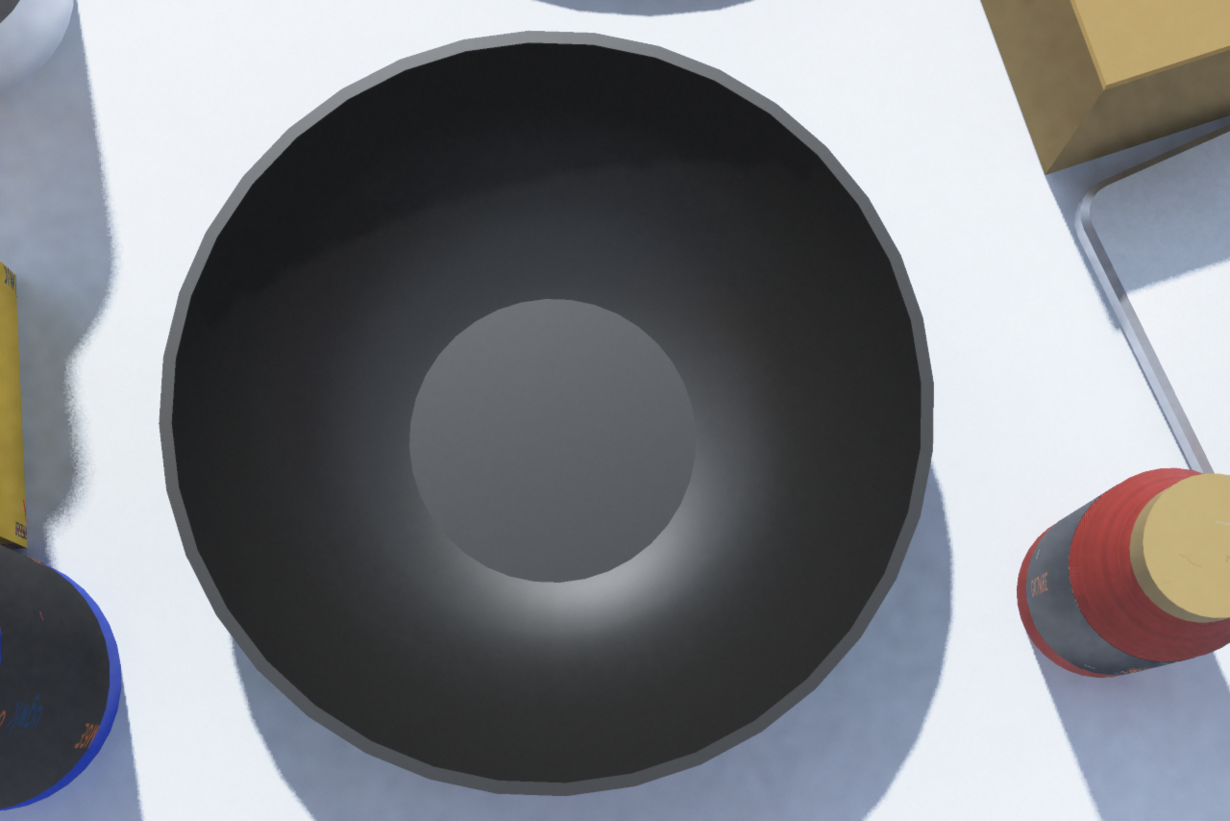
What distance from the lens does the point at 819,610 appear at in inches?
22.84

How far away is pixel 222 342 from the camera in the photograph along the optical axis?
0.587 metres

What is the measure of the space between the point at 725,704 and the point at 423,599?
0.086m

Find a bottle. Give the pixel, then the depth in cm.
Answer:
(1133,576), 51.7 cm

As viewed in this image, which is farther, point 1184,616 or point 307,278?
point 307,278

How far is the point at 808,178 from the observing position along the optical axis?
58.6 centimetres

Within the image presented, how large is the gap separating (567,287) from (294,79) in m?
0.092

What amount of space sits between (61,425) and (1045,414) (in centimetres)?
25.4

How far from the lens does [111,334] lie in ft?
2.067

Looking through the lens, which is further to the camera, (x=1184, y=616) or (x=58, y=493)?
(x=58, y=493)

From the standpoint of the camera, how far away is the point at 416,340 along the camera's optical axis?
624mm

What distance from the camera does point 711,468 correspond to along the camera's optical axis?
62.0cm

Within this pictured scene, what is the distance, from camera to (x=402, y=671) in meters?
0.592

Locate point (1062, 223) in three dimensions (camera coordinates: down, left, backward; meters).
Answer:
(-0.049, -0.117, -0.635)

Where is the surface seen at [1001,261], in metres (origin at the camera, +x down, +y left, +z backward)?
(-0.039, -0.101, -0.633)

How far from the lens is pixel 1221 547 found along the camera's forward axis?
0.501 metres

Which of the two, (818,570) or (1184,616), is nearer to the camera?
(1184,616)

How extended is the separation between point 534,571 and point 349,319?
7.9cm
